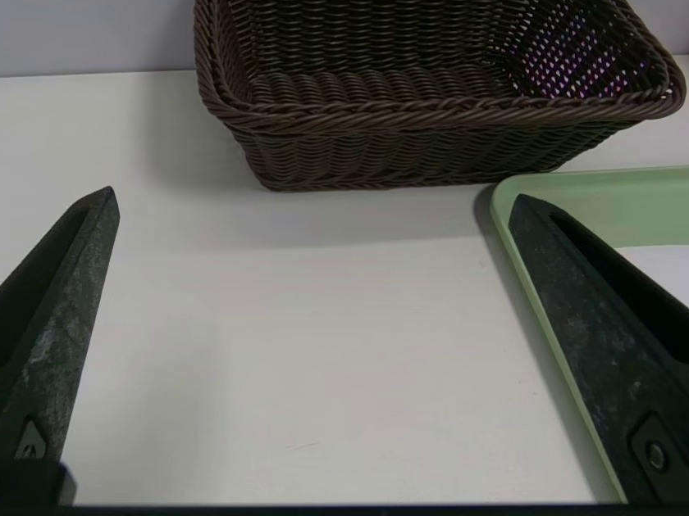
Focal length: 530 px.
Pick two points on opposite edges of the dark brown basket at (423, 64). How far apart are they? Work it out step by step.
Physical span: about 29.3 cm
Edges: (197, 70), (670, 56)
Span in the image = sqrt((670 - 197)^2 + (70 - 56)^2) = 473 px
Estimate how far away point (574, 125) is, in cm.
31.5
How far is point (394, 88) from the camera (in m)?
0.452
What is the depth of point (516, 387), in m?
0.294
